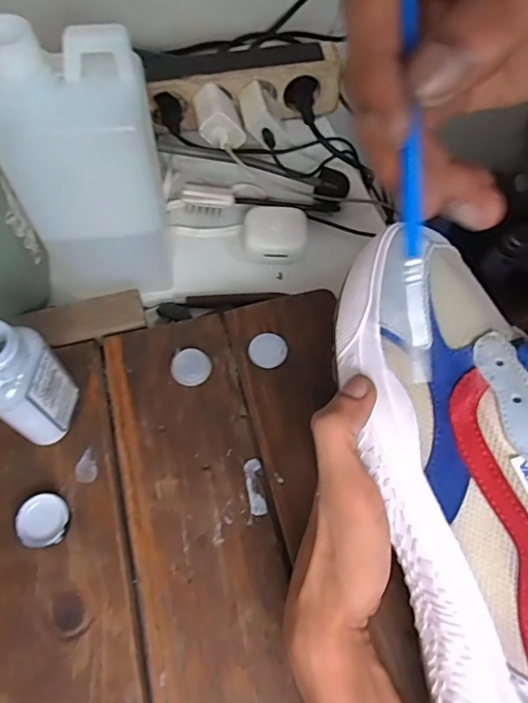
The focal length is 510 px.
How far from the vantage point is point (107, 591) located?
30.4cm

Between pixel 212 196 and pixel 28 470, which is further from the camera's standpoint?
pixel 212 196

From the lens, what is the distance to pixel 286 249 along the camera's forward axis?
436mm

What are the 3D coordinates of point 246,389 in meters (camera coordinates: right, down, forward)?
(-0.012, 0.027, 0.363)

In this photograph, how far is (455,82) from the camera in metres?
0.147

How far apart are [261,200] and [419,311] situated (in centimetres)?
25.3

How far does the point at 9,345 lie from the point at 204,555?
169mm

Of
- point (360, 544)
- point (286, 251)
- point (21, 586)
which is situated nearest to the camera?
point (360, 544)

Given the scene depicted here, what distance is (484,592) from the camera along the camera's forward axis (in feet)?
0.772

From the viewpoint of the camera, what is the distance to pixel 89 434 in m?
0.342

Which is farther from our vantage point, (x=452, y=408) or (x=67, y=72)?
(x=67, y=72)

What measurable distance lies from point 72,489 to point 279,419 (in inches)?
5.61

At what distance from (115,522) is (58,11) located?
1.617ft

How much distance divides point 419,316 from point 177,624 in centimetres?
22.1

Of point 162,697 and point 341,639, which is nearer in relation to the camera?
point 341,639

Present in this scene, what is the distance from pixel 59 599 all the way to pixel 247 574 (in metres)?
0.111

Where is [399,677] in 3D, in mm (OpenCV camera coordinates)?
(75, 181, 291)

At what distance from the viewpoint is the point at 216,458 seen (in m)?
0.341

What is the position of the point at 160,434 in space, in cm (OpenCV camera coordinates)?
(-7.0, 5.6, 34.5)

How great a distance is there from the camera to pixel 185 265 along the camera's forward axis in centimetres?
45.0

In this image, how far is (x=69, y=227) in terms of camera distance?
0.345 meters

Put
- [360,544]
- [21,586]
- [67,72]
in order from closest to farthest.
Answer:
[360,544] < [67,72] < [21,586]

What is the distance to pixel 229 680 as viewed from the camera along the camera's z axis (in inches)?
11.36
